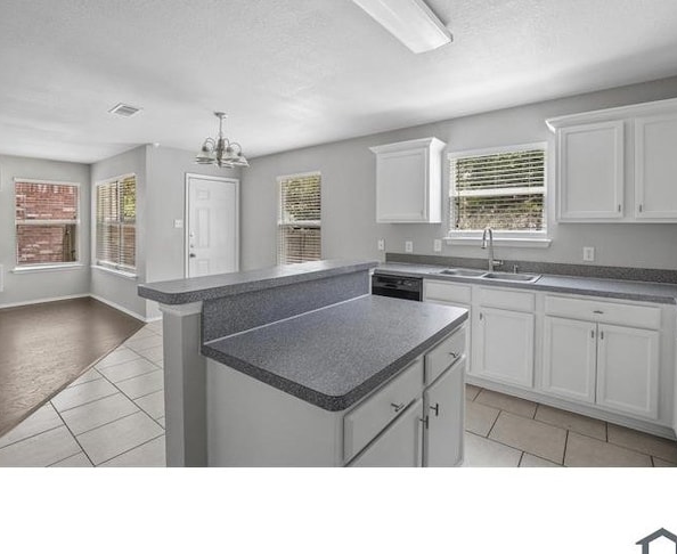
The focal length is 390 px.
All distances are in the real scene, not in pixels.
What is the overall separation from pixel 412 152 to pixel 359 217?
113cm

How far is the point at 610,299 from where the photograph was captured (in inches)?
104

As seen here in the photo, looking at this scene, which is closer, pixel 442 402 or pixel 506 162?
pixel 442 402

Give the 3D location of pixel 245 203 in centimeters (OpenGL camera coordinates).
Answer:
(-148, 117, -626)

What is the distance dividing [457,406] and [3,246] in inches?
287

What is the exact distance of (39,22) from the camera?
2201 millimetres

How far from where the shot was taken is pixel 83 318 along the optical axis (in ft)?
18.3

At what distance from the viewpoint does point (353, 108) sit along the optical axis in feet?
12.1

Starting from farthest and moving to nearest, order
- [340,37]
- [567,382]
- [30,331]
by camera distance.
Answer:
[30,331], [567,382], [340,37]

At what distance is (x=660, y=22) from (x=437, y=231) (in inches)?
88.9

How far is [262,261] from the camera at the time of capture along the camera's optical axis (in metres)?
6.07

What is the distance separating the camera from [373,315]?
1927 millimetres

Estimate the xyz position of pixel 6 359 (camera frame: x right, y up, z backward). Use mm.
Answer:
(-3268, -814, -3841)

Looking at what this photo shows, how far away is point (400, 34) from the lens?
2.22 m

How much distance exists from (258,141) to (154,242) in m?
1.95

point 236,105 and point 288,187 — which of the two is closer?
point 236,105

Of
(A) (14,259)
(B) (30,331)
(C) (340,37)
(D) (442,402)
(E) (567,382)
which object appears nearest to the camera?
(D) (442,402)

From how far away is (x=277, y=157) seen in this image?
225 inches

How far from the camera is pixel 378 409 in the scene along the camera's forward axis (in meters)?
1.25

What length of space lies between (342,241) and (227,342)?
3.56m

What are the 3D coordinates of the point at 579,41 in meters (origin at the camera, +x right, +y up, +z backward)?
(1.45, 1.42, -2.40)

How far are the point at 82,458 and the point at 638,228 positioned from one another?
4.11 meters
